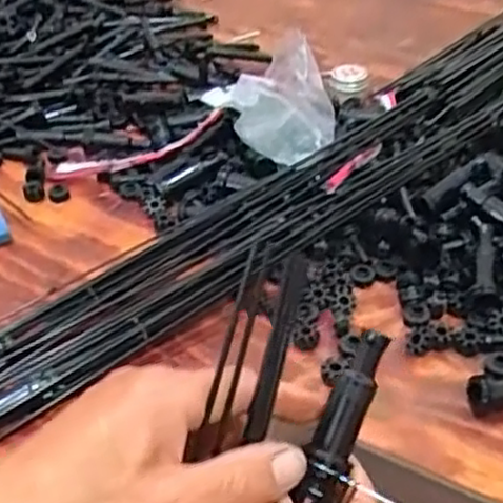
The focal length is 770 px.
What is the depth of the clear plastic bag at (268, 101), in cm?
68.0
